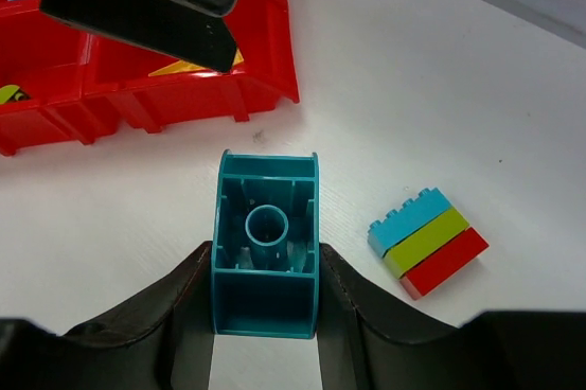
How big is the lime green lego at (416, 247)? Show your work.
Actual size ≈ 6.6 cm
Endpoints: (389, 268), (460, 215)
Size in the image = √((460 - 389)² + (268 - 215)²) = 89 px
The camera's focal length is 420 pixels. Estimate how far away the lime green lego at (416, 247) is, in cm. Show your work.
Distance from the camera = focal length × actual size / size in the image = 420 × 6.6 / 89 = 31.1 cm
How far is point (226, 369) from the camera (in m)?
0.326
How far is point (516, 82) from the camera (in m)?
0.379
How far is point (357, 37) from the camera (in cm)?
42.2
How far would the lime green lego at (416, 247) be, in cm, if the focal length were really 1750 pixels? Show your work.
Distance from the camera = focal length × actual size / size in the image = 1750 × 6.6 / 89 = 129.8 cm
